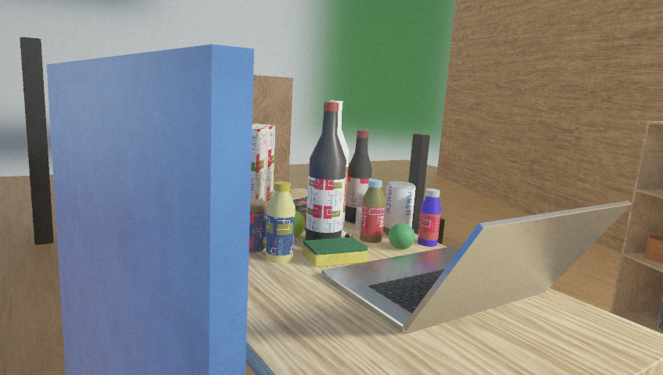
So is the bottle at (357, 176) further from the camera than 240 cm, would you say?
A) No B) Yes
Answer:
A
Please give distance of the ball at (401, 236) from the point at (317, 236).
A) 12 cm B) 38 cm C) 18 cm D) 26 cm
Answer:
C
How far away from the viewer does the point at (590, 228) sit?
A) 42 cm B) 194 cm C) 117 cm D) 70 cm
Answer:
D
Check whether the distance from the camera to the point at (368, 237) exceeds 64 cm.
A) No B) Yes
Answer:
B
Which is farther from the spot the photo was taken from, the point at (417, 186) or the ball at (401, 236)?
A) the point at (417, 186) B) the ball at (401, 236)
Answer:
A
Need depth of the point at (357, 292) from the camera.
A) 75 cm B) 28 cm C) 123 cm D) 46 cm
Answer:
A
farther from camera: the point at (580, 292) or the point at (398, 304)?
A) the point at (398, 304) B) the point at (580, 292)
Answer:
B
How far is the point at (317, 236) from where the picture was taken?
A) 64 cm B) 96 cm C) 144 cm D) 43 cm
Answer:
B
